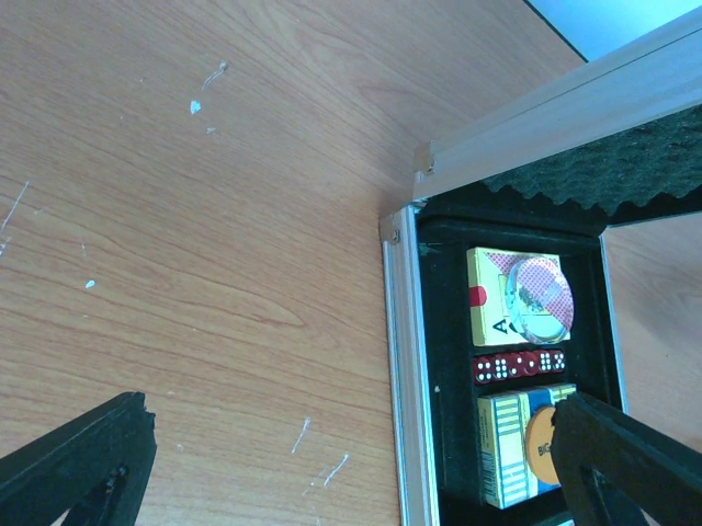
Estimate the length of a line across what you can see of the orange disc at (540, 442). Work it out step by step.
Physical span ≈ 4.5 cm
Opposite edges: (539, 410), (543, 481)
Apparent span = √((543 − 539)² + (481 − 410)²) = 71 px
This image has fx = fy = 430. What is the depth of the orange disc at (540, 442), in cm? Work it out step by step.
Depth = focal length × physical span ÷ apparent span = 430 × 4.5 ÷ 71 = 27.3 cm
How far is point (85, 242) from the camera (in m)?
0.195
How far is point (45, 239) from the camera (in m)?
0.188
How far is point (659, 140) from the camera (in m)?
0.206
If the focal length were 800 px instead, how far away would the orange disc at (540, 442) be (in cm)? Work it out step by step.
Depth = focal length × physical span ÷ apparent span = 800 × 4.5 ÷ 71 = 50.7 cm
